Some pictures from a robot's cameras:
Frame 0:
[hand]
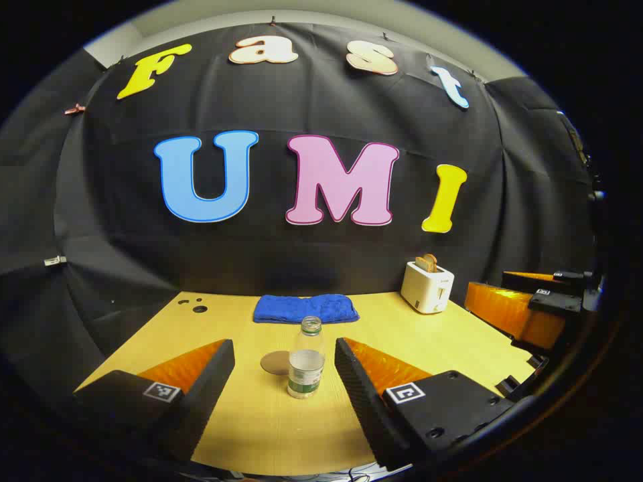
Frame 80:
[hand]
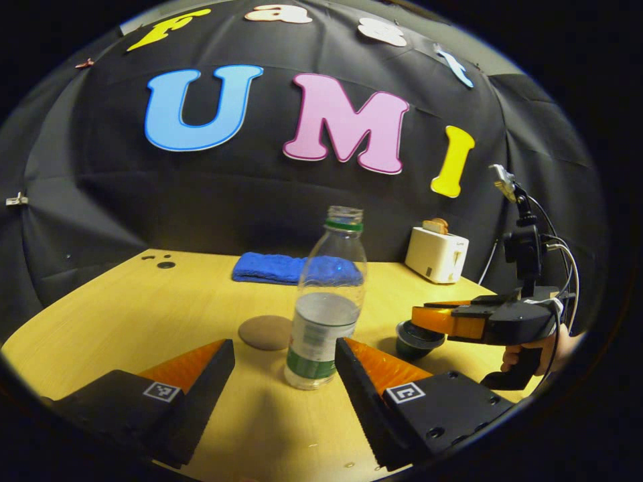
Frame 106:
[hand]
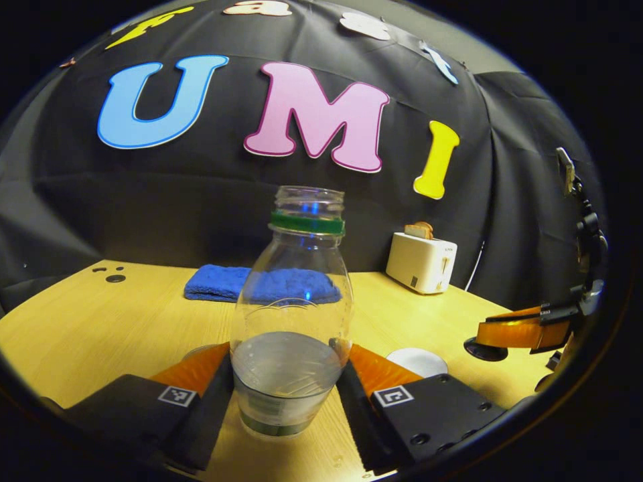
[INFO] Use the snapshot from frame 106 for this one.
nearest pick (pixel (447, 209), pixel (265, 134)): Pixel (265, 134)
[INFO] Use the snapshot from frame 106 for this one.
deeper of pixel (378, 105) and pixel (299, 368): Pixel (378, 105)
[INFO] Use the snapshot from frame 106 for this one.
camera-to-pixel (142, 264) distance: 43.7 cm
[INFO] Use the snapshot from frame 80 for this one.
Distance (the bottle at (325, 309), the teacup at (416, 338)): 18.5 cm
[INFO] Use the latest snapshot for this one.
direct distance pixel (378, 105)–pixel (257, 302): 64.4 cm
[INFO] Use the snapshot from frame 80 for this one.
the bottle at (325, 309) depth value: 17.1 cm
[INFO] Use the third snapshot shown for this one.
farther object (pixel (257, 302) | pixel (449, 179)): Pixel (449, 179)
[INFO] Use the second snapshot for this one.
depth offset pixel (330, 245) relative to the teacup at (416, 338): -8.7 cm
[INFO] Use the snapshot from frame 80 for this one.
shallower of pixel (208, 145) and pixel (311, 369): Pixel (311, 369)
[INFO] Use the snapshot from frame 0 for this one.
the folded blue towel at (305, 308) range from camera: 69.6 cm
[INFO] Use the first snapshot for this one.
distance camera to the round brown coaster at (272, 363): 43.8 cm
